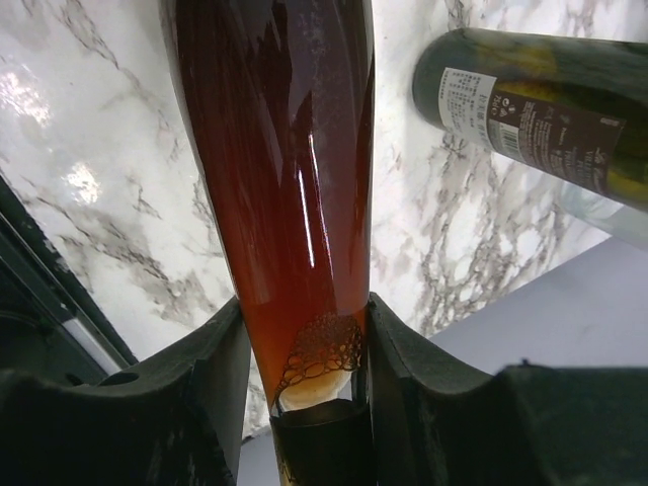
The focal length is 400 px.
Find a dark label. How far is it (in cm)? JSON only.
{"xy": [568, 142], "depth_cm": 19.9}
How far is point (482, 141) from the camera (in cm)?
26.2
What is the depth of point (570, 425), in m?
0.030
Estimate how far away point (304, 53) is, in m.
0.082
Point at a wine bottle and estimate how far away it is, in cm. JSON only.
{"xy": [557, 103], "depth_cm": 20.1}
